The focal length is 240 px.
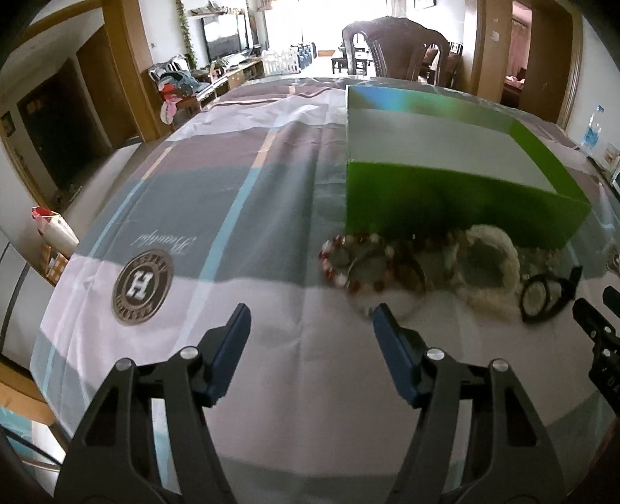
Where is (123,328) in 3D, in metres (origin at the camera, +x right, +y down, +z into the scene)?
(-0.166, 0.073, 0.154)

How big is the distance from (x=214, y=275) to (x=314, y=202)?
0.11 m

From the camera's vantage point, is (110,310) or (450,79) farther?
(450,79)

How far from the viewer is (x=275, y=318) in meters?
0.16

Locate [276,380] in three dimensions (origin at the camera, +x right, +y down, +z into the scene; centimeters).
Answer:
(-2.1, 8.4, 13.2)

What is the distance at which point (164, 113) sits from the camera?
2.17 metres

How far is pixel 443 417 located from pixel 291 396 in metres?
0.11

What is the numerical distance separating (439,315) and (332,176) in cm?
17.5

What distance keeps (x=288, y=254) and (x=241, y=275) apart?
0.134 feet

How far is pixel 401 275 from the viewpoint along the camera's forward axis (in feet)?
0.55

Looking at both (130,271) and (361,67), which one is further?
(361,67)

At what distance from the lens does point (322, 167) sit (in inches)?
10.30

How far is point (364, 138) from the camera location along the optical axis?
253 millimetres

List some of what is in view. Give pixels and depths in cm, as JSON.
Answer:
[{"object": "tablecloth", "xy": [271, 163], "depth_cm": 27.6}]

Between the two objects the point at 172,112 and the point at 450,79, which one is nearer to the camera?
the point at 450,79

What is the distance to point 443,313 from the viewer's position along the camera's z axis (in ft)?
0.48

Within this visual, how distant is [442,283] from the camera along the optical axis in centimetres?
16.2

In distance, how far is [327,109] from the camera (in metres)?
0.37
